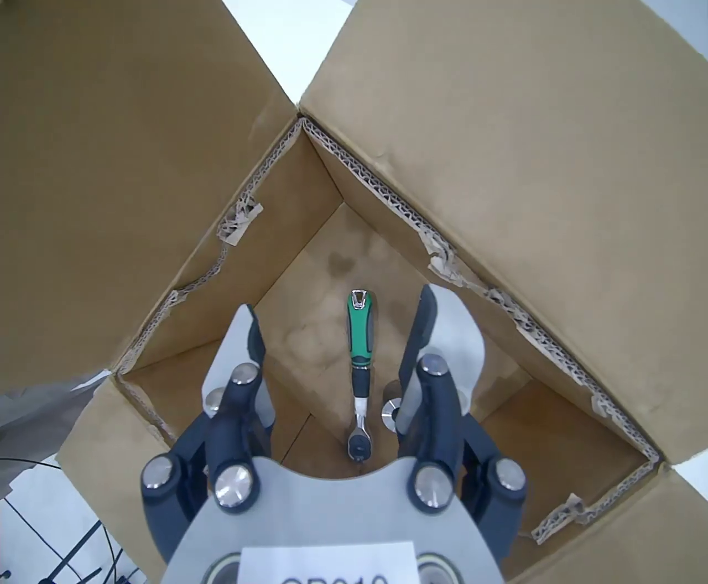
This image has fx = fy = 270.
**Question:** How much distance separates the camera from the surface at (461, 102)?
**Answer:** 4.9 in or so.

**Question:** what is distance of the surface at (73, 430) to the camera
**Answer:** 8.3 in, roughly.

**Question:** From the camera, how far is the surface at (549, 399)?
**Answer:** Around 9.7 in.

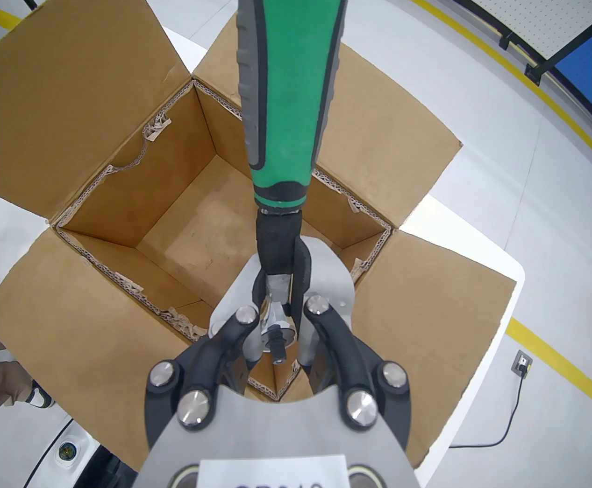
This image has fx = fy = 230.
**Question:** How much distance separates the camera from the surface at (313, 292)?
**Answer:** 3.7 in or so.

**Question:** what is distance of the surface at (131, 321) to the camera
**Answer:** 8.1 in, roughly.

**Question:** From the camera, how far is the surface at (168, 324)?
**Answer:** Around 8.7 in.

